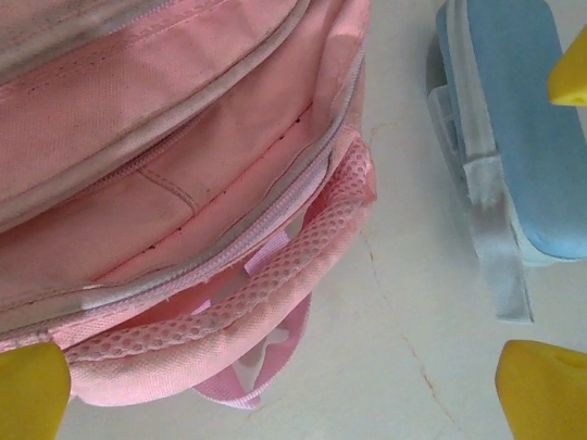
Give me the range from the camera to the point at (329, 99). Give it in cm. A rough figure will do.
~16 cm
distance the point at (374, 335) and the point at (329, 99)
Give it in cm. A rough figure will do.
~13 cm
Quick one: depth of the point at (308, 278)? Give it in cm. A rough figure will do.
~14 cm
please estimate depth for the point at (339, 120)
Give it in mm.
~157 mm
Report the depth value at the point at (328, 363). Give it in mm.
~211 mm
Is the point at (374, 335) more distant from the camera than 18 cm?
Yes
